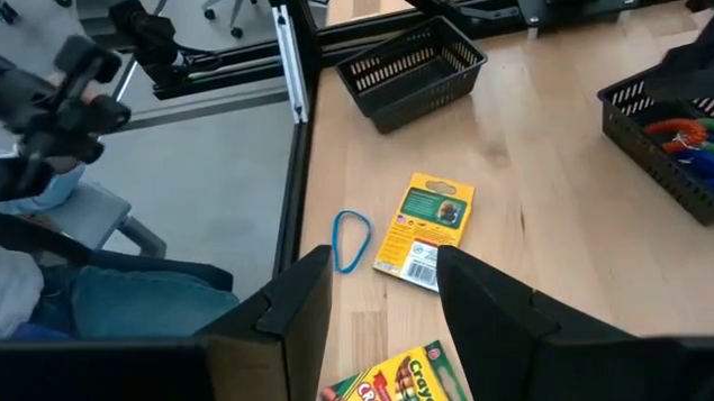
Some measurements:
Locate a crayon box with one point. (Use N/A if it's out of view.)
390,380

Can you tell how far the spot at pixel 697,302 is from the camera (millimetres)? A rough figure will do.
291

Could you check which is nearer to the camera, the spot at pixel 521,71 or the spot at pixel 23,301?
spot at pixel 521,71

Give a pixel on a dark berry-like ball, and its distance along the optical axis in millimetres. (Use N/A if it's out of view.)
N/A

